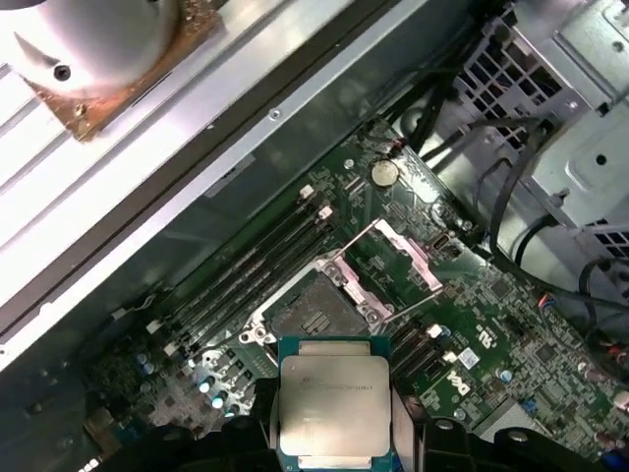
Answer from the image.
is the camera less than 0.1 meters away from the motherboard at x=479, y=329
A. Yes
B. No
B.
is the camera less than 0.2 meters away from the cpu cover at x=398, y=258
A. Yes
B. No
B.
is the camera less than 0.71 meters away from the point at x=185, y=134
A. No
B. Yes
B.
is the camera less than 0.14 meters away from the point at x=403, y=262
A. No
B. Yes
A.
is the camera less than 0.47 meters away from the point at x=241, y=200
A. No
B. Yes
B.
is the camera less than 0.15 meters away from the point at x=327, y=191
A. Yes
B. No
B.
